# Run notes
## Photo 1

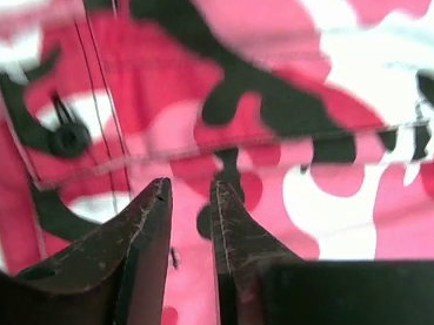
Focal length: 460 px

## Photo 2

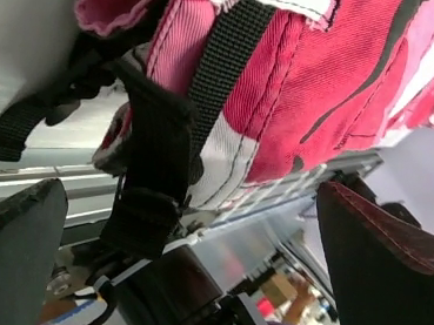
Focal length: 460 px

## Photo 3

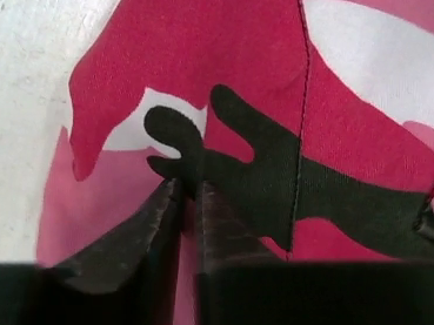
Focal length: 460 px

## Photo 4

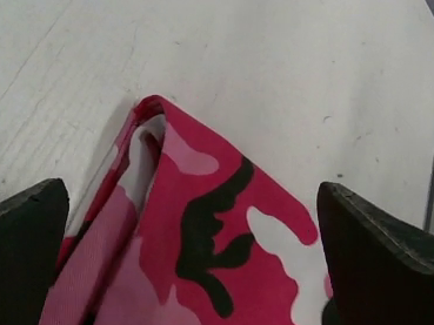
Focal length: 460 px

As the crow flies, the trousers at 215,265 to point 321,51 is 20 cm.
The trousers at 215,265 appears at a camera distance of 23 cm.
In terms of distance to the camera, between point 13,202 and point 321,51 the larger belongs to point 321,51.
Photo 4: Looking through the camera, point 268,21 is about 30 cm away.
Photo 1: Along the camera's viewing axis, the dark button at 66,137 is 21 cm out.
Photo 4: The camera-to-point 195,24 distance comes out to 25 cm.
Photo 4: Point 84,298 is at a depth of 18 cm.
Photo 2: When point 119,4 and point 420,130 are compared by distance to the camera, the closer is point 119,4.
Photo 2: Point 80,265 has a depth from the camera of 28 cm.
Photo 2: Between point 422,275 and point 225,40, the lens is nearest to point 422,275.
